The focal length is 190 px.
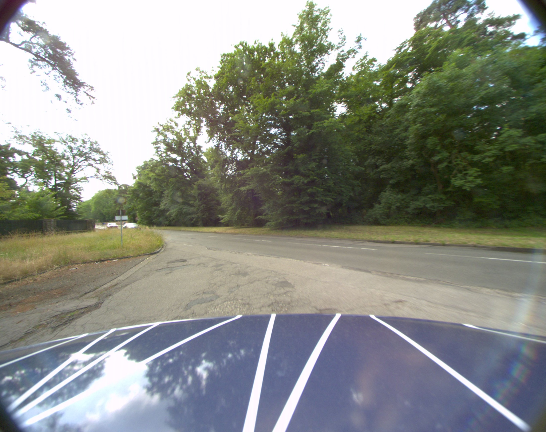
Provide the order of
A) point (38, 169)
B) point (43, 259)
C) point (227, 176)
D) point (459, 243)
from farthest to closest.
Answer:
1. point (38, 169)
2. point (227, 176)
3. point (459, 243)
4. point (43, 259)

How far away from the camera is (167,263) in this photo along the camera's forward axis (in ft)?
26.7

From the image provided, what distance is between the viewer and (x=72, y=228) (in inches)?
887

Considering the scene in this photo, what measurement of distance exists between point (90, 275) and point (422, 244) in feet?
46.5

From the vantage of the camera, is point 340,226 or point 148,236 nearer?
point 148,236

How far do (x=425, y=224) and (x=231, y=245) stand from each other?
652 inches

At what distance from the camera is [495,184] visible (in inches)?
584

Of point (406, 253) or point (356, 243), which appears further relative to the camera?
point (356, 243)

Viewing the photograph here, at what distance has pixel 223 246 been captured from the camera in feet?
38.4

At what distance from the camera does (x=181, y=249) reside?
11694 millimetres

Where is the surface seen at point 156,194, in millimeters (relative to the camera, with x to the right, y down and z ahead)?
(-25943, -5111, 42266)

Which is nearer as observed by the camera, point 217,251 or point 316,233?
point 217,251

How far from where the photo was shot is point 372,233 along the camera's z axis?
531 inches

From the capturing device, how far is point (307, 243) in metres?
12.3

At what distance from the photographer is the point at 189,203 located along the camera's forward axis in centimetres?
3328

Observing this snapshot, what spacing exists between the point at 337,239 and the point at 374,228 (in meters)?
6.62

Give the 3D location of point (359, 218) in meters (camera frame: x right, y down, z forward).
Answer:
(9.47, 0.08, 21.37)

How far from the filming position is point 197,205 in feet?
98.6

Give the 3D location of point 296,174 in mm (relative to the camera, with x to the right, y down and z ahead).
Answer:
(1979, -3860, 16894)

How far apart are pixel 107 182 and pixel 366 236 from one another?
65136 mm

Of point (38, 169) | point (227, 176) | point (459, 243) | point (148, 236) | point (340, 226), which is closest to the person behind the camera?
point (459, 243)

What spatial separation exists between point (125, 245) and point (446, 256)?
1513 centimetres

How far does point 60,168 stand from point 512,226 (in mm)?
55871
